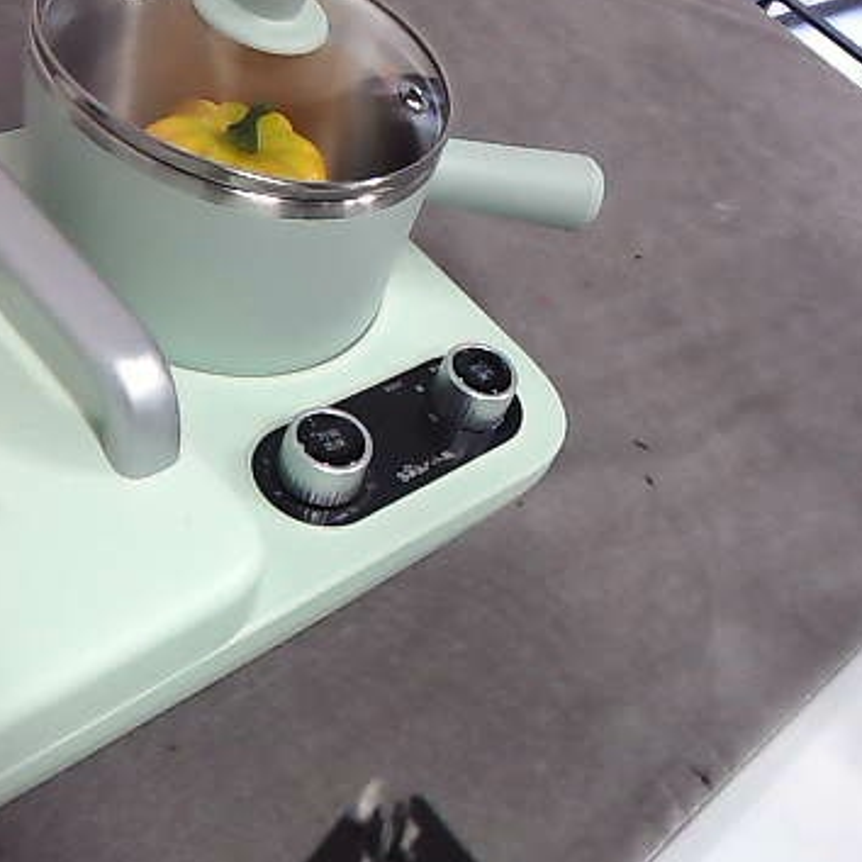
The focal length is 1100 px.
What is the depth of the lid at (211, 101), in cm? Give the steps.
Physical size ≈ 14.3 cm
Edges: (66, 101), (449, 101)
Size in the image = 449 - 66 = 383 px
Depth = focal length · physical size / size in the image = 1100 · 14.3 / 383 = 41.1 cm
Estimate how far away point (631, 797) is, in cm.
44.5
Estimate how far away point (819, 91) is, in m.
0.872
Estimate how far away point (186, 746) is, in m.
0.400
